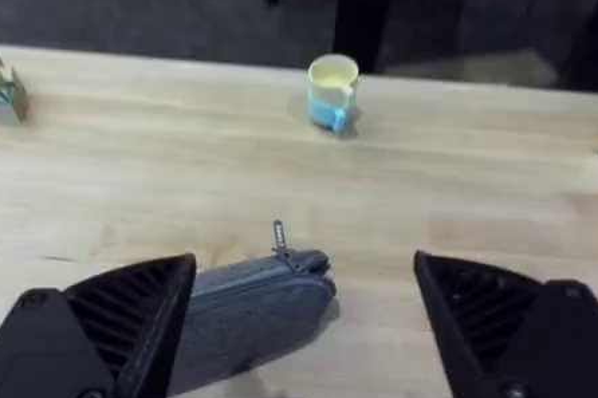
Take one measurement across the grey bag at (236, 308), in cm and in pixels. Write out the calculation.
True span ≈ 9.3 cm
Edges: (210, 269), (271, 359)
Span in pixels = √((271 − 210)² + (359 − 269)²) = 109 px
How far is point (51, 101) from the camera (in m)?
0.601
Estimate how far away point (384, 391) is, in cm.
41.6
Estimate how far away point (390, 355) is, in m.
0.435
